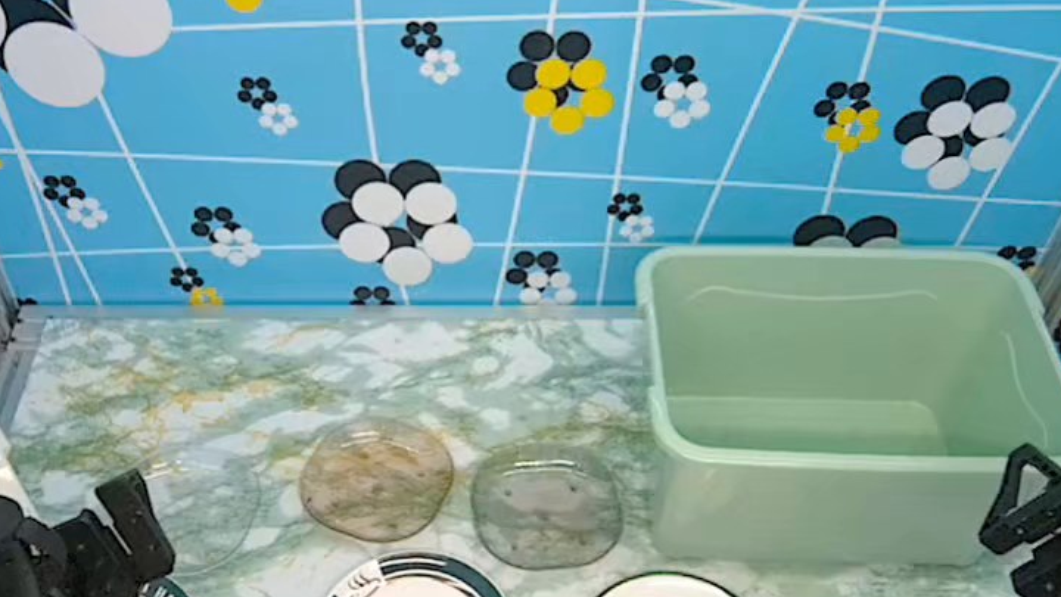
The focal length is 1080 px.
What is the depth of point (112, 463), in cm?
110.3
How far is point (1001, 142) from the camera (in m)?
1.10
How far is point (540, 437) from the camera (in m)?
1.12
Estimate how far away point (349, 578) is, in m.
1.00
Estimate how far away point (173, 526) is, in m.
1.05
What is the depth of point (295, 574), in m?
1.02
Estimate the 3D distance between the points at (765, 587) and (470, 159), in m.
0.52
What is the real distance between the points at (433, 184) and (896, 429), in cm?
54.4
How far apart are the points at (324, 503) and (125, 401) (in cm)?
26.0
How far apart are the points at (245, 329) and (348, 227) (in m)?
0.16
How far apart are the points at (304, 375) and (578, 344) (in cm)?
30.4
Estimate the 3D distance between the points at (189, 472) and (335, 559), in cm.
18.1
